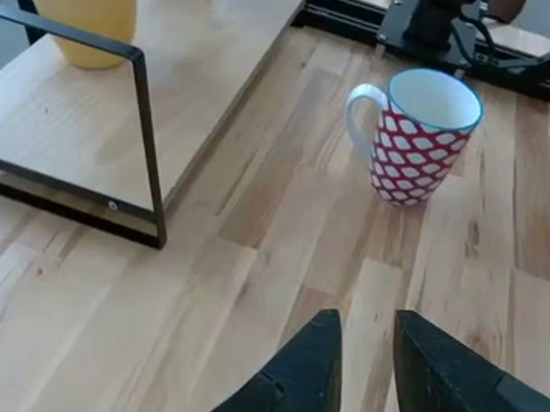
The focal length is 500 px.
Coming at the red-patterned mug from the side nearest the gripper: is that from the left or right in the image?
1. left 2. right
1
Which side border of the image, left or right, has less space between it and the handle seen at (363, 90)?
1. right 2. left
1
